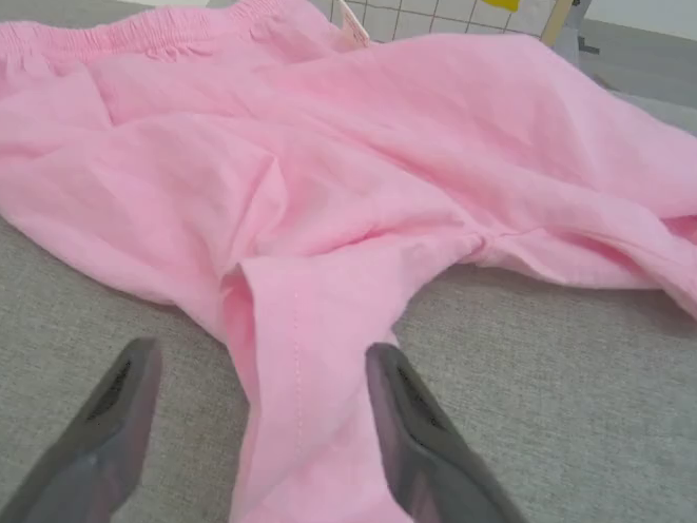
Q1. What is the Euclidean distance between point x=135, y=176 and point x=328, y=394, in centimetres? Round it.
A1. They're about 11 cm apart.

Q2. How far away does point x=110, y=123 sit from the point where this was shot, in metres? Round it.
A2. Close to 0.22 m.

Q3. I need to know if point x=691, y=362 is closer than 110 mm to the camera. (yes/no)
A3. no

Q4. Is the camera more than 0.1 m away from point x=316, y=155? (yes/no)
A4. yes

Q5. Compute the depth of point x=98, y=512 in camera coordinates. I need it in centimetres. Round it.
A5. The depth is 7 cm.

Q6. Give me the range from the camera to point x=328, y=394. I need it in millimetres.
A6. 137 mm, roughly.

